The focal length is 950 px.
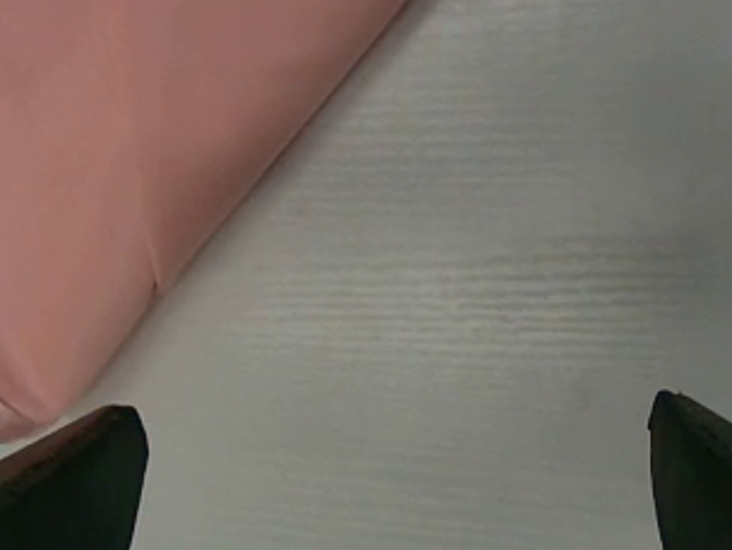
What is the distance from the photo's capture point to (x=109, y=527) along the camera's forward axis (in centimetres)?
13.4

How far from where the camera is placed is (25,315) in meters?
0.24

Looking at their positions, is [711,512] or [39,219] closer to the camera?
[711,512]

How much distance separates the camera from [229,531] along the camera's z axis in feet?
0.95

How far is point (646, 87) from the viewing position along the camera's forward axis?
19.6 cm

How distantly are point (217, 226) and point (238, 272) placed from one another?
2.5cm

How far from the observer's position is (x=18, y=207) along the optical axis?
0.23 m

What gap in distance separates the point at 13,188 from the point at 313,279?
0.246 ft

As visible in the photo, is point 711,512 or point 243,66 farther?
point 243,66

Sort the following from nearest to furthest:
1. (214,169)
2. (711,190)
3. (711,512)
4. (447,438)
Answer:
(711,512) → (711,190) → (214,169) → (447,438)

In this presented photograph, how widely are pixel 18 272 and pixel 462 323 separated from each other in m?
0.11

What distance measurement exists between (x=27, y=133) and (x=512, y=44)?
0.11 m

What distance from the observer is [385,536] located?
0.26 metres

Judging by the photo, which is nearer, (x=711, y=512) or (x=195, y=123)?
(x=711, y=512)

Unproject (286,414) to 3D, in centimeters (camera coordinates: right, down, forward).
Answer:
(-2.2, 3.9, 26.4)

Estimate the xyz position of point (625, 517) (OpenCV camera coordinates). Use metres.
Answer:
(0.064, 0.060, 0.230)

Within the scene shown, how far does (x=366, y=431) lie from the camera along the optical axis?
0.25 meters

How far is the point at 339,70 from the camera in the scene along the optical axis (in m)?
0.20

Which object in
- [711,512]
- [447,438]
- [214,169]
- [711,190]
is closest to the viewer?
[711,512]

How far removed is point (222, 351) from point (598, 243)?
4.39 inches

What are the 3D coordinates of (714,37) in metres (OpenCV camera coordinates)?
(0.070, -0.048, 0.187)

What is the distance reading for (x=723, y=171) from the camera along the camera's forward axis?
0.19 metres

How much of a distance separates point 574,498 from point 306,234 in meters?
0.10
